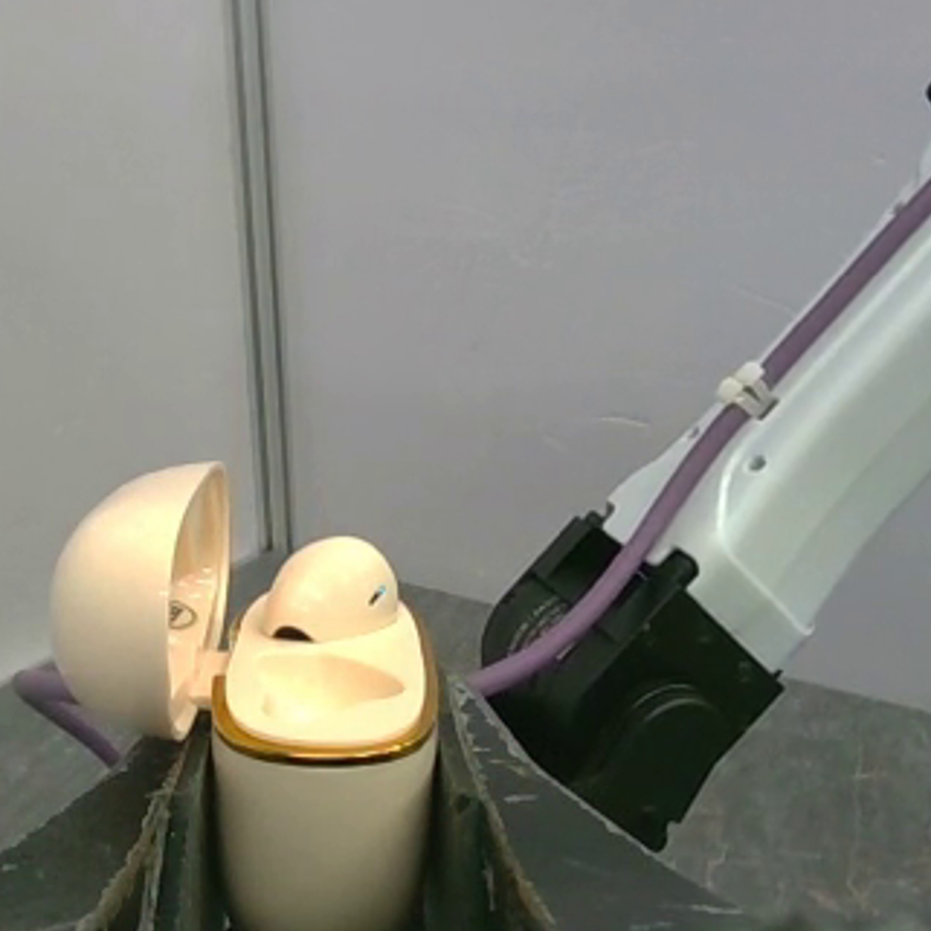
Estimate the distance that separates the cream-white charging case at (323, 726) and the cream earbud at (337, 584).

Around 1.0 in.

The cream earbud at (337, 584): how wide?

Around 0.6 in.

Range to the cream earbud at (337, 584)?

Around 5.0 in.

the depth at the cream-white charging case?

Around 4.1 in.

